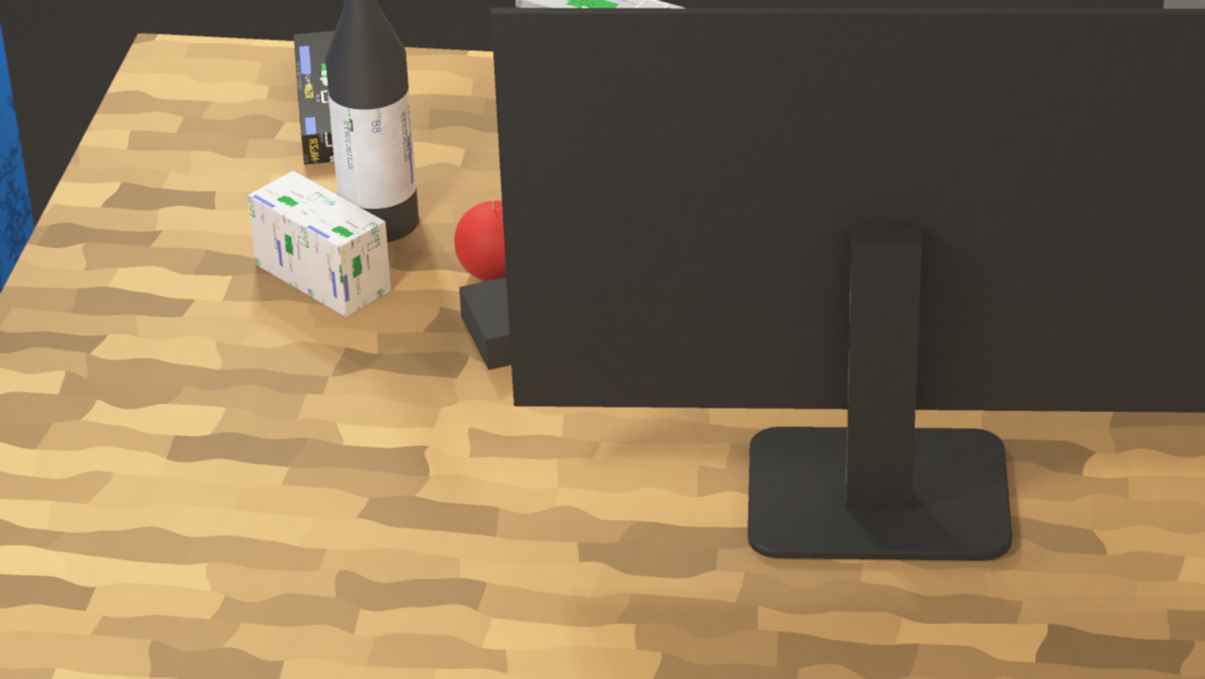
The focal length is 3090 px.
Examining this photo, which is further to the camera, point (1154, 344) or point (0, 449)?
point (0, 449)

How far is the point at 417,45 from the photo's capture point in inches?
177.13

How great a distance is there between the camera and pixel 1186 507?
260.2 centimetres

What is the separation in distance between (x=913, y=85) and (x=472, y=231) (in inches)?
23.86

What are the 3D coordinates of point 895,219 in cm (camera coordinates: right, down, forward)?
(23.3, -9.5, 245.4)

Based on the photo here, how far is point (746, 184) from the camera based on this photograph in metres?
2.44

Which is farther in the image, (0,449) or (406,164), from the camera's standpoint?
(406,164)

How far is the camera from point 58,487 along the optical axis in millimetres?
2669

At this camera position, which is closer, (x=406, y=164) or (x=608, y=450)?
(x=608, y=450)

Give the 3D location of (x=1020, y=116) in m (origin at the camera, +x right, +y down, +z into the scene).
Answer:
(0.324, -0.172, 2.392)

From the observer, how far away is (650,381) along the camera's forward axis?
2.56m

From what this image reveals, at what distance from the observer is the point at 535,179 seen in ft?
8.04

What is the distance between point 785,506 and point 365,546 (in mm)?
355

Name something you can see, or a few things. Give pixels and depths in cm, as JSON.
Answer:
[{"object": "box", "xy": [319, 243], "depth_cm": 283.5}]

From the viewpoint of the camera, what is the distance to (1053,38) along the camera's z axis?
7.707ft

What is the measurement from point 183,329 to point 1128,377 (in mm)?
880

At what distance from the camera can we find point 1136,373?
8.302 feet

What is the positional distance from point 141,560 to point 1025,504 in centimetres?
74.6
